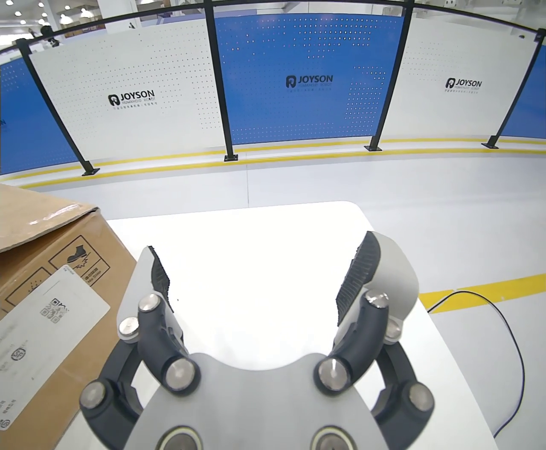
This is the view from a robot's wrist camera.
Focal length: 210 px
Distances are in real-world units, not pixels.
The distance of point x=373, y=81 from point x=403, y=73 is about 27 cm.
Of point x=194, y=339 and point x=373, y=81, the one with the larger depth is point x=373, y=81.
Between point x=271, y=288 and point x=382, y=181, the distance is 170 cm.
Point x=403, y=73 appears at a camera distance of 165 cm.
